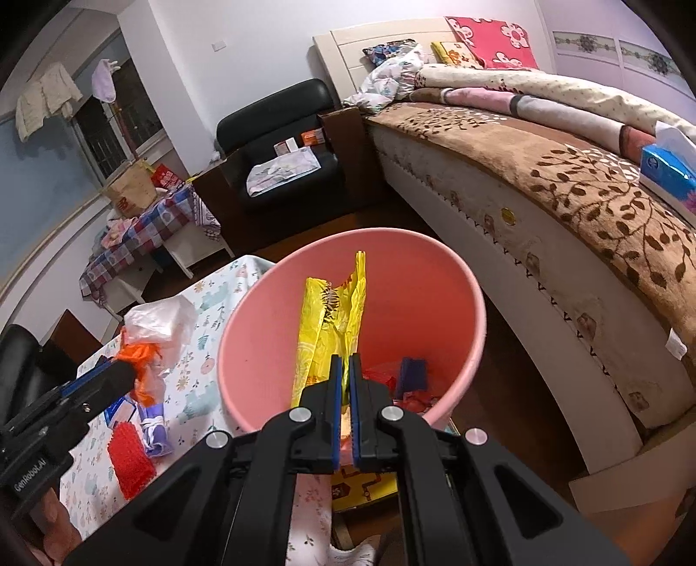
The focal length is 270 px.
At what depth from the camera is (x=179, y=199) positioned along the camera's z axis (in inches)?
45.48

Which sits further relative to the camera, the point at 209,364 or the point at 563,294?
the point at 563,294

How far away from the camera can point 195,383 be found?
0.815 feet

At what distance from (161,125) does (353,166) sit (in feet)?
5.483

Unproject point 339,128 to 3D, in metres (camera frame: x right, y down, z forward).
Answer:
(-0.033, -0.773, 1.065)

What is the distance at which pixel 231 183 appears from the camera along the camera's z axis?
1.175 metres

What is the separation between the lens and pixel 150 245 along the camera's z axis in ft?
4.146

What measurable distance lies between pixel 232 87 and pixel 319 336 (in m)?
2.022

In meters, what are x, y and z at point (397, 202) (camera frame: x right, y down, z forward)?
(0.267, -0.482, 1.308)

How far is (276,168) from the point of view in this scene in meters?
1.217

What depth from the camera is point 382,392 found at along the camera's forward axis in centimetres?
9.3

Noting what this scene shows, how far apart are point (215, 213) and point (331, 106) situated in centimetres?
99.1

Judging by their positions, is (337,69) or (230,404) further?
(337,69)

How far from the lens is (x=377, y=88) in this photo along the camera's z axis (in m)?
1.019

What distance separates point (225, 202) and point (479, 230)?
1166mm

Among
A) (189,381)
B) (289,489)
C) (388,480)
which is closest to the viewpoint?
(289,489)

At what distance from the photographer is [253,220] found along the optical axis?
1.293 metres

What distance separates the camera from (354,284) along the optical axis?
6.10 inches

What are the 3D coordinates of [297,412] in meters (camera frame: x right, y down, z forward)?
(-0.016, 0.037, 0.079)

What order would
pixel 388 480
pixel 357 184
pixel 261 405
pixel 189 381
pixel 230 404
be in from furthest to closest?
pixel 357 184, pixel 388 480, pixel 189 381, pixel 261 405, pixel 230 404

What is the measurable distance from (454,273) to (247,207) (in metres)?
1.212

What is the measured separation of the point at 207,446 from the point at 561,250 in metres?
0.453

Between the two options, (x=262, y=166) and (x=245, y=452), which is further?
(x=262, y=166)
